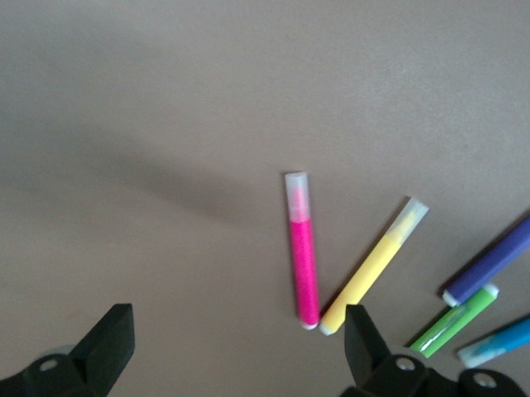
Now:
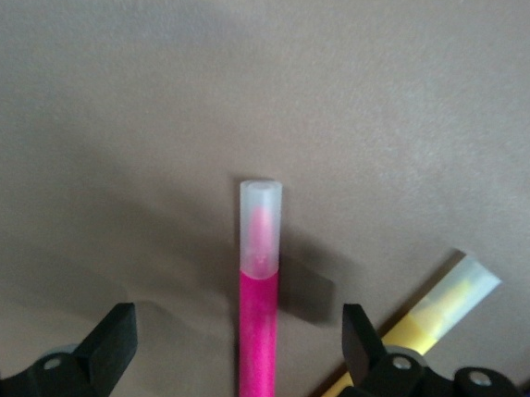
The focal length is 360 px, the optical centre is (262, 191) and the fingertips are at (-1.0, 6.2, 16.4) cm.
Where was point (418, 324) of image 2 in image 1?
[389, 239]
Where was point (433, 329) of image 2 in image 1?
[397, 240]
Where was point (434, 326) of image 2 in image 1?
[397, 238]
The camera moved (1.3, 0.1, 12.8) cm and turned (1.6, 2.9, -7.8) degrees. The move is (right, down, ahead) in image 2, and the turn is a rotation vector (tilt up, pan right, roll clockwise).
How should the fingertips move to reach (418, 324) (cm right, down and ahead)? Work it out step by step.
Match in image 1: (389, 239)
Lens distortion: small
With the camera's turn undone = (389, 239) rotated by (-1.6, -2.9, 7.8) degrees = (361, 264)
Parallax in y = 264 - 324 = -60 px
Pixels from centre = 264 - 191 = 73 px
Depth = (focal length × move down - pixels from centre × move ahead) / parallax = (360 × 0.1 - 73 × 12.8) / (-60) = (36 - 934.4) / (-60) = -898.4 / (-60) = 15.0 cm
Right of the camera = (x - centre x) × depth / focal length = (418 - 262) × 15.0 / 360 = 6.5 cm
Down from the camera = (y - centre y) × depth / focal length = (324 - 191) × 15.0 / 360 = 5.5 cm
From the fingertips = (right, down, depth) - fingertips = (6.5, 5.5, 15.0) - (-1.0, 6.2, 16.4) = (7.5, -0.7, -1.4) cm
Would the fingertips close on that exact spot? no
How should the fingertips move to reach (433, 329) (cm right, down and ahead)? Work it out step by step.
Match in image 1: (397, 240)
Lens distortion: small
With the camera's turn undone = (397, 240) rotated by (-1.6, -2.9, 7.8) degrees = (369, 266)
Parallax in x = 369 - 433 = -64 px
Pixels from centre = 369 - 262 = 107 px
Depth = (focal length × move right - pixels from centre × move ahead) / parallax = (360 × 1.3 - 107 × 12.8) / (-64) = (468 - 1369.6) / (-64) = -901.6 / (-64) = 14.1 cm
Right of the camera = (x - centre x) × depth / focal length = (433 - 262) × 14.1 / 360 = 6.7 cm
Down from the camera = (y - centre y) × depth / focal length = (329 - 191) × 14.1 / 360 = 5.4 cm
From the fingertips = (right, down, depth) - fingertips = (6.7, 5.4, 14.1) - (-1.0, 6.2, 16.4) = (7.7, -0.8, -2.3) cm
Would the fingertips close on that exact spot? no
